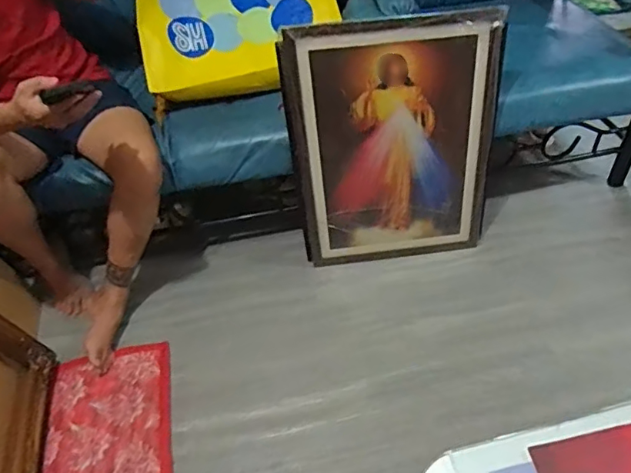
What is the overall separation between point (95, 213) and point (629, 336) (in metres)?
1.389

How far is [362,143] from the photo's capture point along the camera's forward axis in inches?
50.18

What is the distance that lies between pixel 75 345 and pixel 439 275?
101.5cm

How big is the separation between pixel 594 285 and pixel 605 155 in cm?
43.4

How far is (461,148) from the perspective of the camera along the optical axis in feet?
4.238

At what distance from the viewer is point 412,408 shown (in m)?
1.197

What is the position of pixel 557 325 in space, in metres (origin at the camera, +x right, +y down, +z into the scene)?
(0.629, 0.231, 1.310)

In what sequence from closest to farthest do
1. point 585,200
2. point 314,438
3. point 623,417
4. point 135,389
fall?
point 623,417, point 314,438, point 135,389, point 585,200

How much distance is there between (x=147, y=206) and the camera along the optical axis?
1235mm

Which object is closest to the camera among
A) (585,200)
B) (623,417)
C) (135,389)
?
(623,417)

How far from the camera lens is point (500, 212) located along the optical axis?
1536mm

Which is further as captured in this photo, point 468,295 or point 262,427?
point 468,295

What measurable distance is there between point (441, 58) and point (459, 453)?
0.935 metres

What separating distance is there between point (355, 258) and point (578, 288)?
61.3 centimetres

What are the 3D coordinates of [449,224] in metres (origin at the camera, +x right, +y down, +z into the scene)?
(0.368, -0.033, 1.409)

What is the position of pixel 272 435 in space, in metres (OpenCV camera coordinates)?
(-0.091, 0.438, 1.151)

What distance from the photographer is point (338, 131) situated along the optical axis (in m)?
1.256

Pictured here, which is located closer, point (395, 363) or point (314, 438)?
point (314, 438)

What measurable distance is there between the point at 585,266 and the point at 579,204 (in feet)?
0.725

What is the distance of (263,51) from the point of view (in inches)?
53.99

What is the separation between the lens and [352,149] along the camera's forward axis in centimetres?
128.0

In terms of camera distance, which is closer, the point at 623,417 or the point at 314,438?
the point at 623,417

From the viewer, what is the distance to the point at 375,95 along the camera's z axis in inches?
47.49
